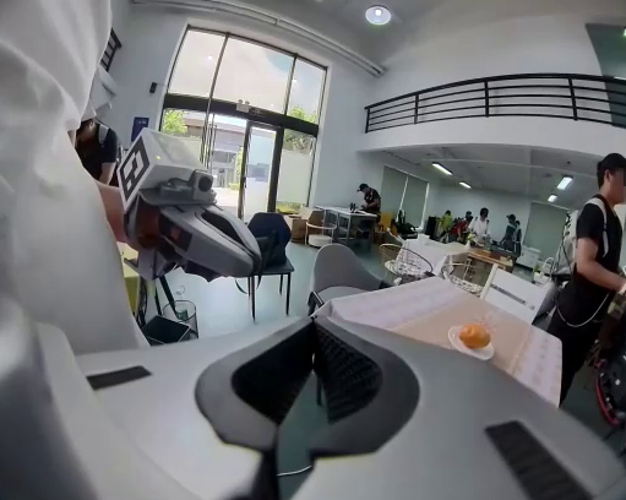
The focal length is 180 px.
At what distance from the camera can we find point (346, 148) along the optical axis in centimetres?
431.9

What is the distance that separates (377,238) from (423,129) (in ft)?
10.273

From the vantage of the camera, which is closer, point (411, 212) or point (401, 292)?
point (401, 292)

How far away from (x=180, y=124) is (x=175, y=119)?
15.4 cm

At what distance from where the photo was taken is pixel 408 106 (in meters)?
3.162

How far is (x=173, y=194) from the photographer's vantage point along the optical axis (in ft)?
0.533

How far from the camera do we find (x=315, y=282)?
0.986 metres

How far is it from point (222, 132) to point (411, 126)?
4.078 m

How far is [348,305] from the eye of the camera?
608 mm

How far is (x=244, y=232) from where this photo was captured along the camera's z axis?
214 millimetres

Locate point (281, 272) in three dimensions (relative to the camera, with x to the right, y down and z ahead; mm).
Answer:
(-264, 190, 1536)

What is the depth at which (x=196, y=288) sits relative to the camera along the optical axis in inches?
73.05

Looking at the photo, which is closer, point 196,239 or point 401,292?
point 196,239

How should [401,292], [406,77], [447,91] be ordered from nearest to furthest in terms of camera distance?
1. [401,292]
2. [447,91]
3. [406,77]

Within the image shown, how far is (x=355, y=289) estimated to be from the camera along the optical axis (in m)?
1.156

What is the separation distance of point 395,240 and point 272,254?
4637 millimetres

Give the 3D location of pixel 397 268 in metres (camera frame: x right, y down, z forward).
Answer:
(0.819, 0.196, 1.713)
